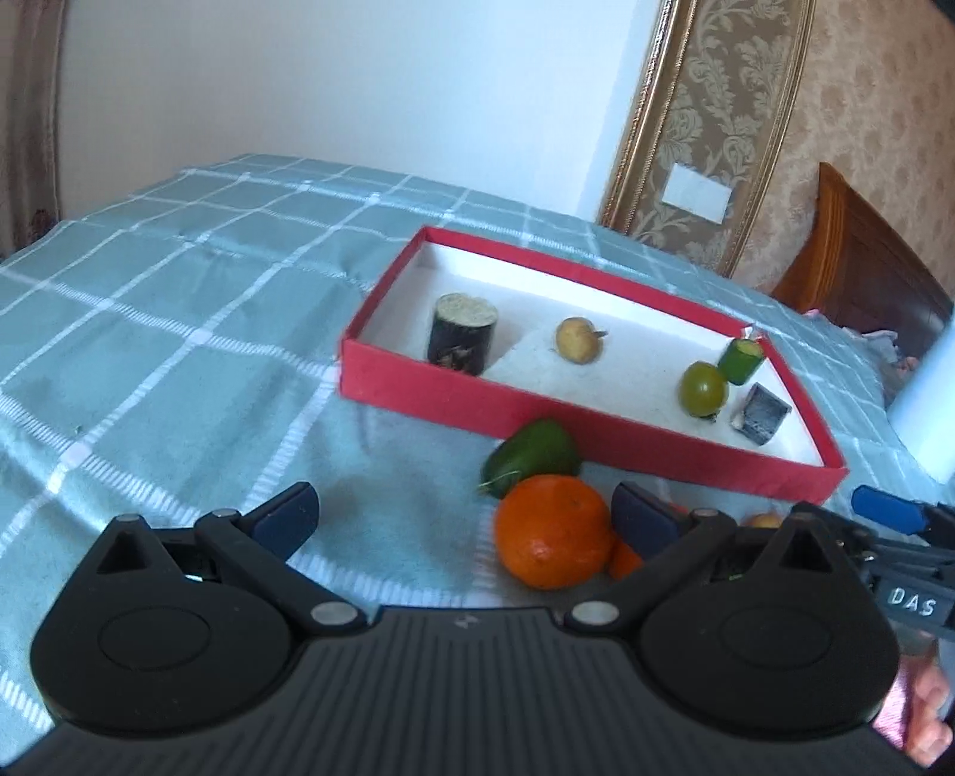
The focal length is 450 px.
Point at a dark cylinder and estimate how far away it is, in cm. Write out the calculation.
Pixel: (462, 333)
Endpoints: (432, 324), (490, 340)
Size in pixels = sqrt((490 - 432)^2 + (340 - 324)^2) = 60 px
Actual size: about 3.2 cm
Distance from the camera = focal length * actual size / size in pixels = 450 * 3.2 / 60 = 24.0 cm
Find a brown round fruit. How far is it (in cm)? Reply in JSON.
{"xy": [576, 340], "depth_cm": 26.8}
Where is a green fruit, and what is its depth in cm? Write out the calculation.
Pixel: (533, 456)
Endpoints: (481, 470), (574, 442)
Size in pixels = sqrt((574 - 481)^2 + (470 - 442)^2) = 97 px
Actual size: about 4.1 cm
Distance from the camera = focal length * actual size / size in pixels = 450 * 4.1 / 97 = 19.0 cm
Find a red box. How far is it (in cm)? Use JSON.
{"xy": [537, 411], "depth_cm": 19.3}
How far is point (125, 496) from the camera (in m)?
0.132
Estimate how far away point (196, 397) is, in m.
0.185
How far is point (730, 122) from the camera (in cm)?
70.3
